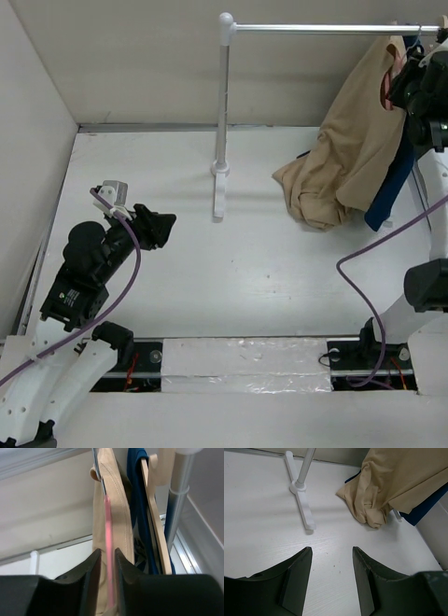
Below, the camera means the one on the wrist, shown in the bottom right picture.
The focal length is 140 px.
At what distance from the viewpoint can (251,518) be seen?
402mm

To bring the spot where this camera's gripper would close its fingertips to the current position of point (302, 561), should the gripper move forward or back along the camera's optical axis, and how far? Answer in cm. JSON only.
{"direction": "back", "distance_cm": 4.1}

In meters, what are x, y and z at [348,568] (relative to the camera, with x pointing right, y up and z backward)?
(0.040, -0.118, -0.466)

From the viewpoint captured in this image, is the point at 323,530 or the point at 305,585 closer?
the point at 305,585

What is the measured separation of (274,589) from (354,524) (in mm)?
521

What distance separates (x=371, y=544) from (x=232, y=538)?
0.464 metres

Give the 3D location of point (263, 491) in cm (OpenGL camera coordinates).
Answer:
(-24.9, 14.3, -45.7)

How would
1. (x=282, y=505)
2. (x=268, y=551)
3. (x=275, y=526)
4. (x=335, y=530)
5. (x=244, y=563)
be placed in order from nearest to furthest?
(x=244, y=563) → (x=268, y=551) → (x=275, y=526) → (x=282, y=505) → (x=335, y=530)

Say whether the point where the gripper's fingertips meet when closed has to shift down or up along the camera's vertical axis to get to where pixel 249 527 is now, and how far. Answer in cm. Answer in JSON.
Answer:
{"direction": "up", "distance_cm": 3.6}

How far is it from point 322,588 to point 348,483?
472 millimetres

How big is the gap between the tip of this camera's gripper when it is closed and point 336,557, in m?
0.321

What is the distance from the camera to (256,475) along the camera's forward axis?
0.475 meters

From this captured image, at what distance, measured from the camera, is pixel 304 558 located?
113 millimetres

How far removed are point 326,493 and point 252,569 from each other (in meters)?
0.389

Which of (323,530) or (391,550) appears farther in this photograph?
(391,550)

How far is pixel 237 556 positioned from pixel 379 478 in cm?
60.9

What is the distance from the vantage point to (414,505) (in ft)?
1.764

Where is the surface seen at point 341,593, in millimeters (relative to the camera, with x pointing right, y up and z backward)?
(13, -182, -415)

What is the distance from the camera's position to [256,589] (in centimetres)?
4.9

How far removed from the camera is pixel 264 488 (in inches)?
18.36

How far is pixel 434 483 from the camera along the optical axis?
47.4 cm

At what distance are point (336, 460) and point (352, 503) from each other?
1.037 feet

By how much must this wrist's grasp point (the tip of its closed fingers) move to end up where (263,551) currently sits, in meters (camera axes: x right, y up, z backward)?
(-0.198, -0.032, -0.227)

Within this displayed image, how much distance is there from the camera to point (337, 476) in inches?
26.40

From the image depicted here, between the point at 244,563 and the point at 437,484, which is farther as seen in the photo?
the point at 437,484

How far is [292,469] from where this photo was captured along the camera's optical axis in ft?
1.748

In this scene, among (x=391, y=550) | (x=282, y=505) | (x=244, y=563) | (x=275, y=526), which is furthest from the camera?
(x=391, y=550)
